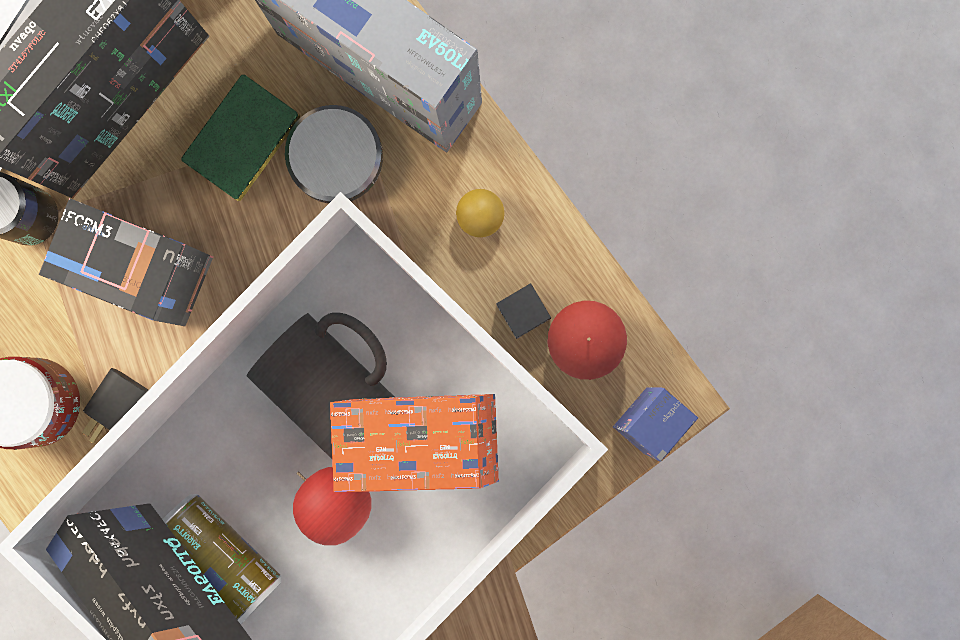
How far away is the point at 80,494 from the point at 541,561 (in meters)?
0.997

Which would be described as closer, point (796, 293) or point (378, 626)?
point (378, 626)

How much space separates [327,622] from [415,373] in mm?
234

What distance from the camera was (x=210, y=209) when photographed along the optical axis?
1828 mm

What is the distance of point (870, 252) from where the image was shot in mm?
2635

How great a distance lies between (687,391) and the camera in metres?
1.818

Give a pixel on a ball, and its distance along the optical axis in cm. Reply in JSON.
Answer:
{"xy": [480, 213], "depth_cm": 178.3}

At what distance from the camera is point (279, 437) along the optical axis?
181.8 cm

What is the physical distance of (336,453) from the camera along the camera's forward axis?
1.667m

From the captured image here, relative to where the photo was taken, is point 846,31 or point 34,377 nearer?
point 34,377

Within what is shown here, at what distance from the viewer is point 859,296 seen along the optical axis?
2.633 metres

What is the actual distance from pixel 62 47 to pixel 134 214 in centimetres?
30.4

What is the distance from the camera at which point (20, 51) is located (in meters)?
1.547

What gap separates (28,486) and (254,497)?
202mm

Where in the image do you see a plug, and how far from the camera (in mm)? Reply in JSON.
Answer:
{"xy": [111, 402], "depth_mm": 1791}

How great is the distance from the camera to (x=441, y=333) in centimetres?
181.9

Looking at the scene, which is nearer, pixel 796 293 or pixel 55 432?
pixel 55 432

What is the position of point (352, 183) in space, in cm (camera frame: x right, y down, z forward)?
(-11.2, -12.0, 179.2)

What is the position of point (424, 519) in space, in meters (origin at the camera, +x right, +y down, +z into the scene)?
(-0.049, 0.177, 1.814)
